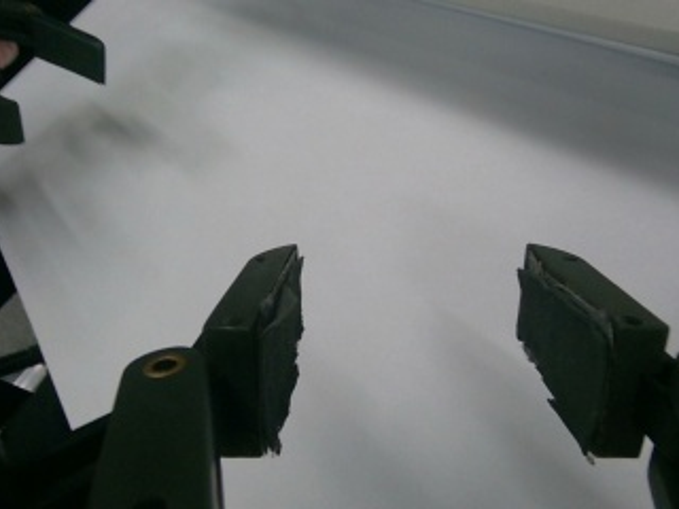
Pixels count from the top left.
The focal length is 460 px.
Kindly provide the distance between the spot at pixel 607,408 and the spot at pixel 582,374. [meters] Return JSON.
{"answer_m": 0.007}
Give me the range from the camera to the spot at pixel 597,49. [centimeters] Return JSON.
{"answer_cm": 18.2}
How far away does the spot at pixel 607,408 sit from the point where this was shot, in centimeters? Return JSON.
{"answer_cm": 7.0}
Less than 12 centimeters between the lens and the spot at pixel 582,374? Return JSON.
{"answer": true}
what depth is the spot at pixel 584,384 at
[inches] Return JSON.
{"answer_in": 2.9}
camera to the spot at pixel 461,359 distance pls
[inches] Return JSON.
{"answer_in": 6.2}
